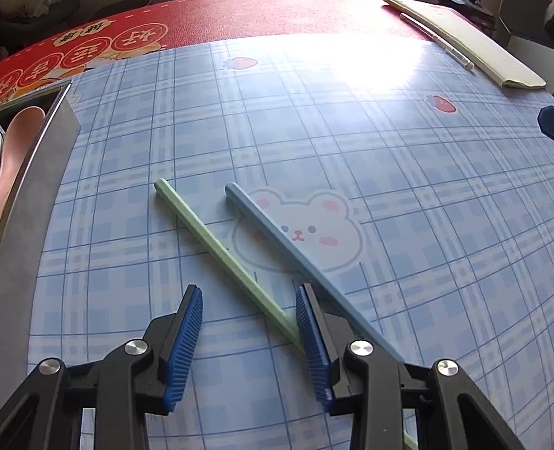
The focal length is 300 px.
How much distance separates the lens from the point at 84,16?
29.16 inches

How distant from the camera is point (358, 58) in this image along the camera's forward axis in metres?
0.250

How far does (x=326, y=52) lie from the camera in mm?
251

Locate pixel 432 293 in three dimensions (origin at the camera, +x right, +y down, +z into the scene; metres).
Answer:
(0.080, 0.035, 0.135)

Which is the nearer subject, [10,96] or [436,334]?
[436,334]

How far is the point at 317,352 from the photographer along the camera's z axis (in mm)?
82

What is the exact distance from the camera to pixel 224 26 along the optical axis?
11.06 inches

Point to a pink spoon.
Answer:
[12, 169]

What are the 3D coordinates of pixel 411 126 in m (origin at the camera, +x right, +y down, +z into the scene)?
(0.103, -0.072, 0.200)

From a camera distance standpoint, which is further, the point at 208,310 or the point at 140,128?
the point at 140,128

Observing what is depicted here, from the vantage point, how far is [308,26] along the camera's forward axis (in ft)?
0.939

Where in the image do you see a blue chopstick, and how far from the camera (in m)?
(289, 252), 0.141 m

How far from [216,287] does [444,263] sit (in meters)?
0.120

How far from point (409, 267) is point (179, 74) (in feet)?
0.750

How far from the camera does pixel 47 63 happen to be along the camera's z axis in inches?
10.22

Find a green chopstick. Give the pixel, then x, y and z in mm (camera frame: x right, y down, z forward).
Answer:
(223, 254), at (-25, 14, 137)

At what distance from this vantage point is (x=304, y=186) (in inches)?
6.52

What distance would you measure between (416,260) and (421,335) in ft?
0.128

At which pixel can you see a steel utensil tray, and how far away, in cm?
[31, 242], 12.3 cm

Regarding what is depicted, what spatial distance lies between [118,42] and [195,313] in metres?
0.336

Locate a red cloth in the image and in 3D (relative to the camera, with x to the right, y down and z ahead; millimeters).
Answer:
[250,14], at (-27, -262, 305)

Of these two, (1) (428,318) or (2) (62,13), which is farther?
(2) (62,13)
